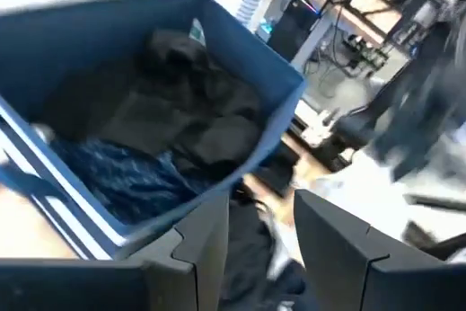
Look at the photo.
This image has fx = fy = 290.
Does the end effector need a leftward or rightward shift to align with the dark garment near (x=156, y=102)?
left
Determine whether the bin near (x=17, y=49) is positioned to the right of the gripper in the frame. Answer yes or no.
no
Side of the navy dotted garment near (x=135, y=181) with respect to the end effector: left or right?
left
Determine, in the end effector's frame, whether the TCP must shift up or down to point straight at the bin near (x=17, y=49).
up
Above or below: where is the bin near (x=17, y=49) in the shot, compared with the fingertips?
above
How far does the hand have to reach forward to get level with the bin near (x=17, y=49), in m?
0.258
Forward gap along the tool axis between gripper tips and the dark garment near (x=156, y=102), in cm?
32.2
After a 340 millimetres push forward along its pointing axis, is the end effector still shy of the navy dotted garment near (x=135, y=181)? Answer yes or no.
no
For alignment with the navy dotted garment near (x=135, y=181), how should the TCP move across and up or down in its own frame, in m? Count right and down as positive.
[-0.120, 0.088]
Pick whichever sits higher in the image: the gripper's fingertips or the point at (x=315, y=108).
the point at (x=315, y=108)
